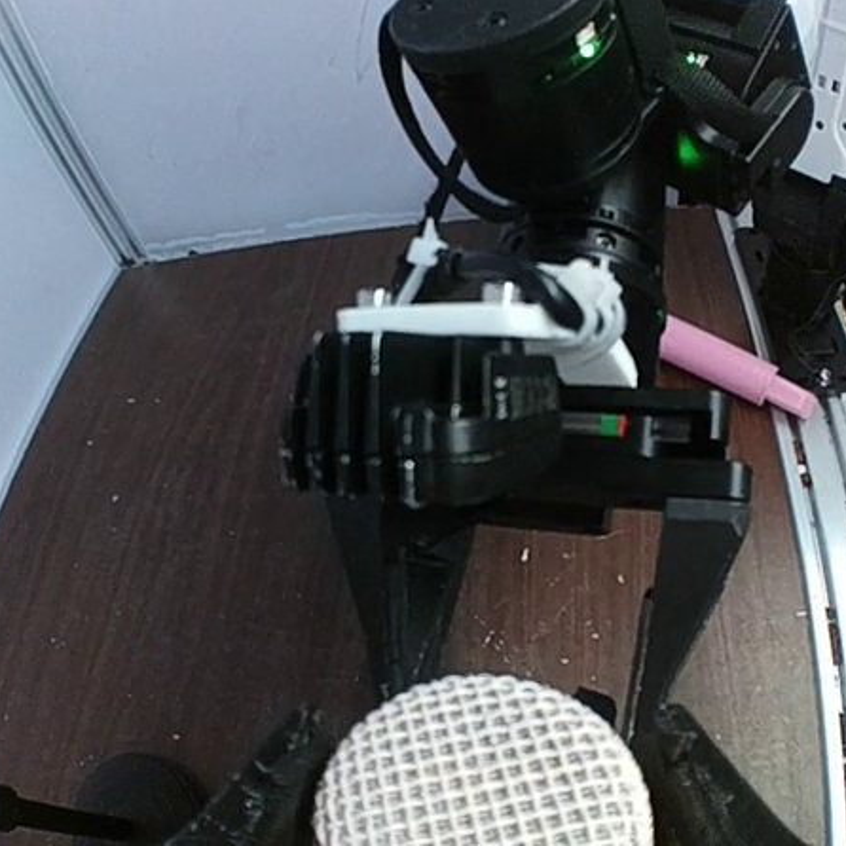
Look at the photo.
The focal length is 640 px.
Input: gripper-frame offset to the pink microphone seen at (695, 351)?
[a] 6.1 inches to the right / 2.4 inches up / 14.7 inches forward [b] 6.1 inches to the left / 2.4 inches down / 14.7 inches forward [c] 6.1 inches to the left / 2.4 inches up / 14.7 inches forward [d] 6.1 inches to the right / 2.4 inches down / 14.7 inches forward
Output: d
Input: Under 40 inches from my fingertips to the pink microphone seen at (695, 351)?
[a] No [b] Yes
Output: b
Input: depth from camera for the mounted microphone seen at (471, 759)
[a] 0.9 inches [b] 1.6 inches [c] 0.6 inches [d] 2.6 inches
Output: d
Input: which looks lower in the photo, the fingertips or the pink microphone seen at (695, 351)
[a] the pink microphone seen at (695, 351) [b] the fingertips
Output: b
